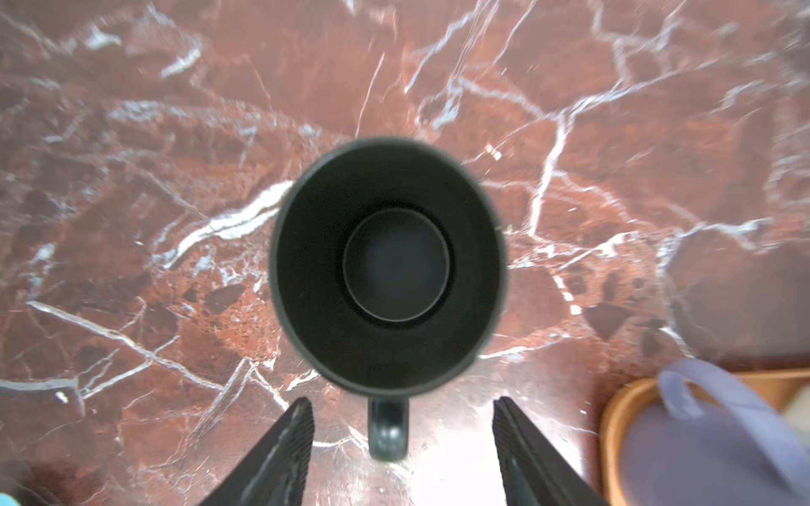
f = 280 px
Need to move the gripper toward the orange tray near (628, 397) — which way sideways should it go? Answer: right
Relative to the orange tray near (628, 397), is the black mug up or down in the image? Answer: up
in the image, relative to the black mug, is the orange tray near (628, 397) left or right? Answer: right
